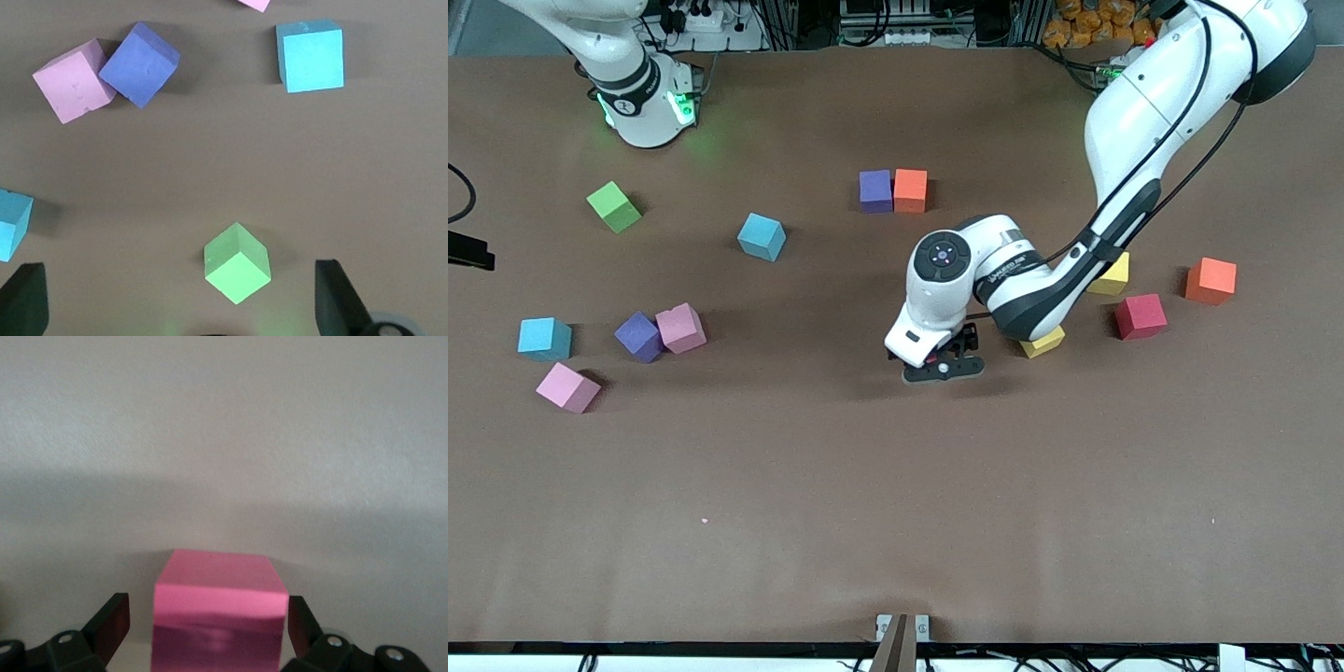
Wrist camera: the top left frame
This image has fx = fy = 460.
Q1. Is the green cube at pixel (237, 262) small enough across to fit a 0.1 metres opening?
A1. yes

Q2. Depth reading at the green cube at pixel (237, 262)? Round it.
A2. 0.55 metres

